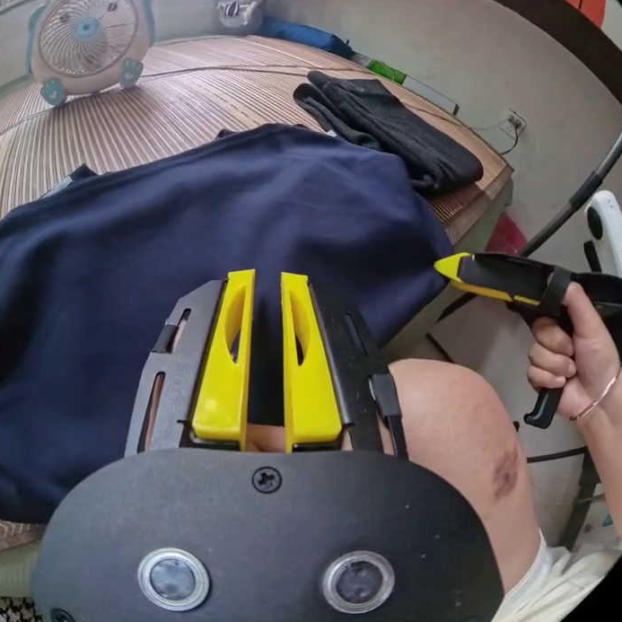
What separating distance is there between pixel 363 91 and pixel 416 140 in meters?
0.20

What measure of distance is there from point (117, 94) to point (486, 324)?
5.545ft

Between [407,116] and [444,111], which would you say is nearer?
[407,116]

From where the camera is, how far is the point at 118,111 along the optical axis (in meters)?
0.28

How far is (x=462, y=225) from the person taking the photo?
0.39 m

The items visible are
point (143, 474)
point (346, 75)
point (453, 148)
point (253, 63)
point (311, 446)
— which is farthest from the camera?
point (346, 75)

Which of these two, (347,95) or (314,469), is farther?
(347,95)

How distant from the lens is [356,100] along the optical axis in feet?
1.26

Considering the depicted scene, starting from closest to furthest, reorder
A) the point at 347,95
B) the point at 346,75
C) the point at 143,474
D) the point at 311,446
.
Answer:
the point at 143,474 → the point at 311,446 → the point at 347,95 → the point at 346,75

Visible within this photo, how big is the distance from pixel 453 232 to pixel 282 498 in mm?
427

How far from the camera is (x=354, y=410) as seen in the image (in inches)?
2.88

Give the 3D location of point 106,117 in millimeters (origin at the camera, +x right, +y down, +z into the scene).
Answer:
(-363, -353, 269)

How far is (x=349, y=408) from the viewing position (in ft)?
0.24

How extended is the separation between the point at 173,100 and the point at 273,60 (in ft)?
1.82

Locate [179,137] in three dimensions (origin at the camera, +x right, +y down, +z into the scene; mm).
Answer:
(-190, -258, 284)

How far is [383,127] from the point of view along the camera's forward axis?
35.7 centimetres

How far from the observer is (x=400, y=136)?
35.8 cm

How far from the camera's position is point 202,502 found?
0.141ft

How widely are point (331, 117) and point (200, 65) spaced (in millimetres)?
511

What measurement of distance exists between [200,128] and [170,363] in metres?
0.40

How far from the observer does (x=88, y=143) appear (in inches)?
9.13

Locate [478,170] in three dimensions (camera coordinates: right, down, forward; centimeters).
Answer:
(40.1, -30.4, 46.0)

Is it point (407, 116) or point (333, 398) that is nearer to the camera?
point (333, 398)
